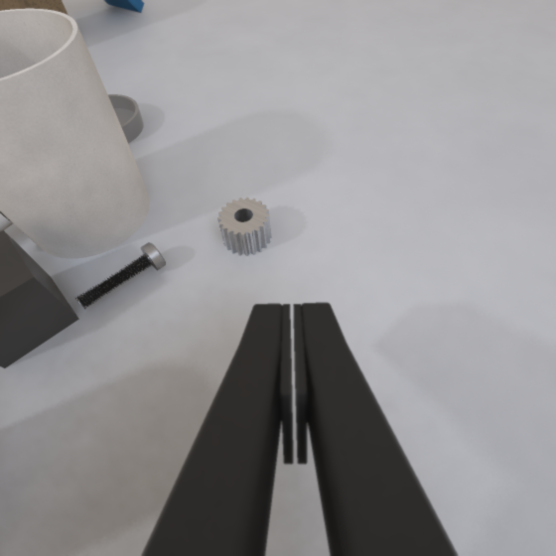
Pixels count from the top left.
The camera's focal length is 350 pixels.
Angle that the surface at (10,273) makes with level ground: 0 degrees
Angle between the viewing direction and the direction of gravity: 35 degrees
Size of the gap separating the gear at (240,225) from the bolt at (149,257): 3 centimeters
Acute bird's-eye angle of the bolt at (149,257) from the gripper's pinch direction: 43 degrees
